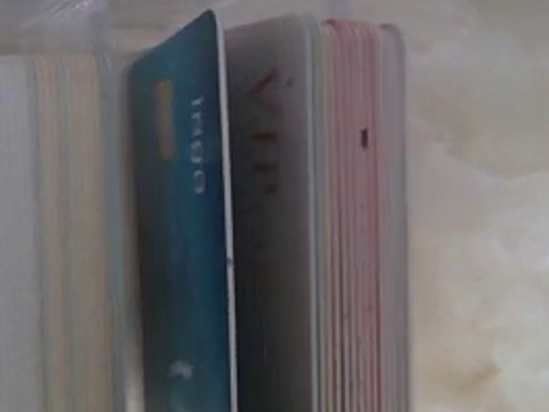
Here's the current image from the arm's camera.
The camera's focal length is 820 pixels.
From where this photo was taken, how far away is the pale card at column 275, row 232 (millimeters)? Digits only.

99

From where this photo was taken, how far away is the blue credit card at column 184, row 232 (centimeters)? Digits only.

10.1

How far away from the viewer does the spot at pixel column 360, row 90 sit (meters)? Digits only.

0.095

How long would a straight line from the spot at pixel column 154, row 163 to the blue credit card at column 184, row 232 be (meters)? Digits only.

0.011

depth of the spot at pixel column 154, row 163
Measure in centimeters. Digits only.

10.6

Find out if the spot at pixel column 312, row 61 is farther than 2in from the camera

Yes

